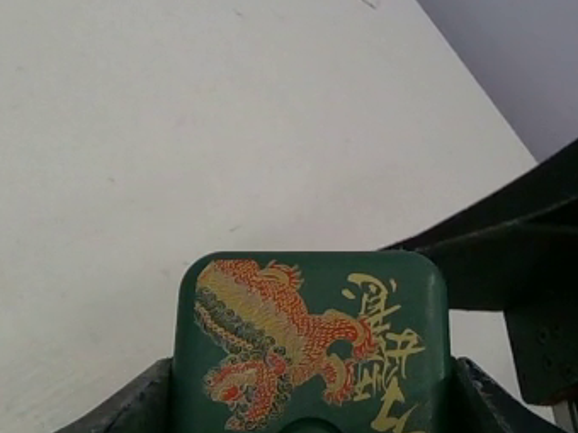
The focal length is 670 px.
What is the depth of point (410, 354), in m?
0.131
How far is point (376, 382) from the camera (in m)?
0.129
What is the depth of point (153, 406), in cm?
11.7
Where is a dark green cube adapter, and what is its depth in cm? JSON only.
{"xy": [311, 391], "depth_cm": 12.8}
